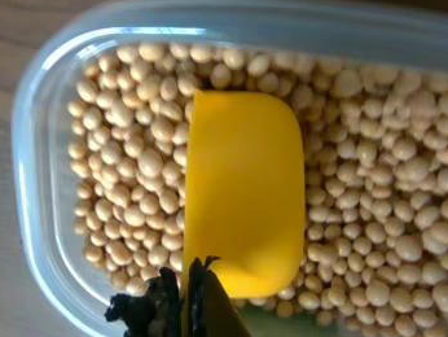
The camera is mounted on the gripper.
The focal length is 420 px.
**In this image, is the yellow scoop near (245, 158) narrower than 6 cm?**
yes

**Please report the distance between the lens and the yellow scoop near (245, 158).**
11.4 cm

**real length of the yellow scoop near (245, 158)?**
5.7 cm

